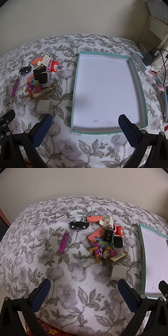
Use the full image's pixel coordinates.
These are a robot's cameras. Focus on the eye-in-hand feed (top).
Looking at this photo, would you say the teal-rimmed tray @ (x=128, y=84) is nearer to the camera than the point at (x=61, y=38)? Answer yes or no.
yes
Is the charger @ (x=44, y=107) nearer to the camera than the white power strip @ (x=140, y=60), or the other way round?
charger
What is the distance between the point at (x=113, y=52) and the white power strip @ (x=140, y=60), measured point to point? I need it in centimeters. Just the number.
14.4
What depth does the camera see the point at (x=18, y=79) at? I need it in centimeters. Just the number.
27.9
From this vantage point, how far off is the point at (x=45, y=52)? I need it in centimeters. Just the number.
36.2
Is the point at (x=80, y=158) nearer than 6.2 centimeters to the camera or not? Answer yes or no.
no
